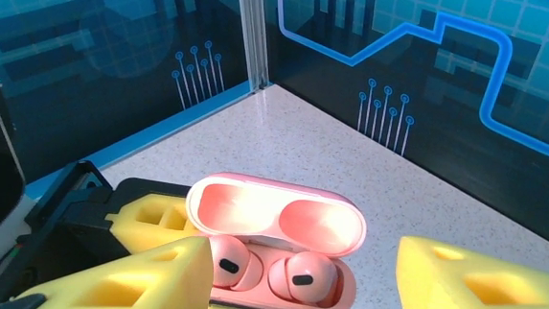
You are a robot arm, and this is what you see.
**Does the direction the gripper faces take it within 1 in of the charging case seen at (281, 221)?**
yes

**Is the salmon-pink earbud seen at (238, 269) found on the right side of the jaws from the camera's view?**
no

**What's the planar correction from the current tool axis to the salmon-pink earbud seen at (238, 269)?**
0.8 in to the left, then 0.8 in down

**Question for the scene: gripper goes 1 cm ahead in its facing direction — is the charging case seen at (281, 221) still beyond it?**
yes

